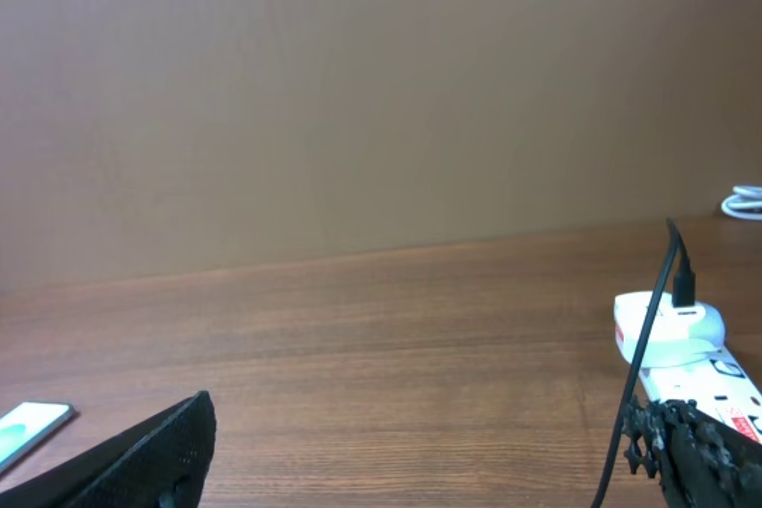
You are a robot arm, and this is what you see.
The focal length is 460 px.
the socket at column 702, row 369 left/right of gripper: Right.
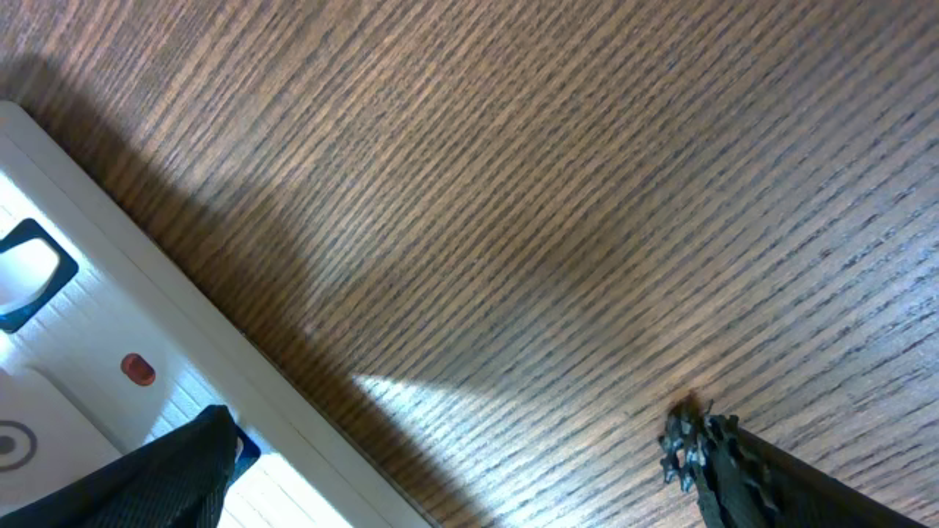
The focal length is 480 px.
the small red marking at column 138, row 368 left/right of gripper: Left.
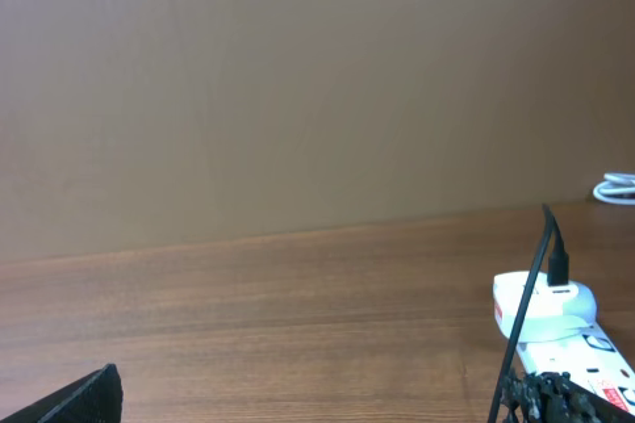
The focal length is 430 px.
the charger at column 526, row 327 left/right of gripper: Right.
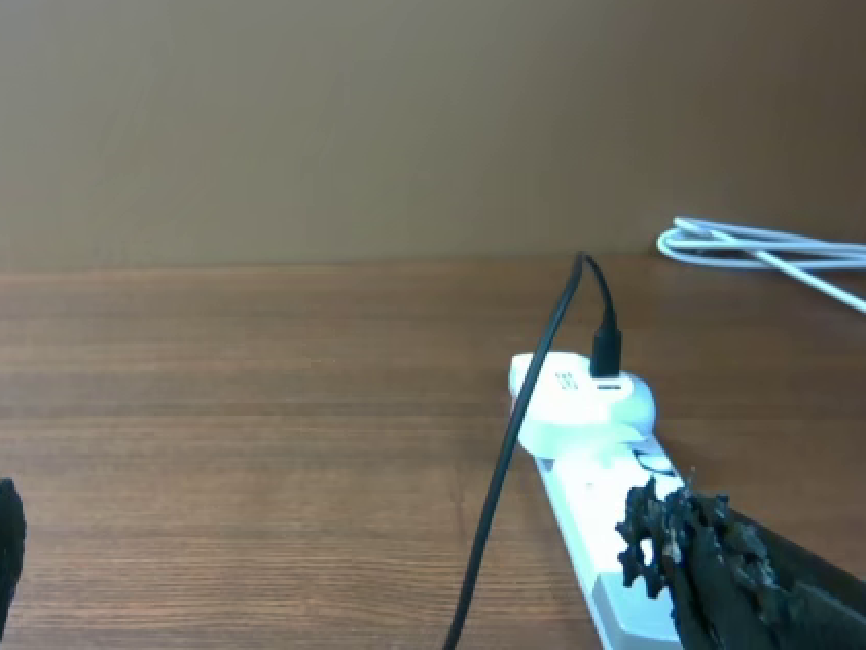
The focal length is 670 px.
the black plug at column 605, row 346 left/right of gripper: Right.
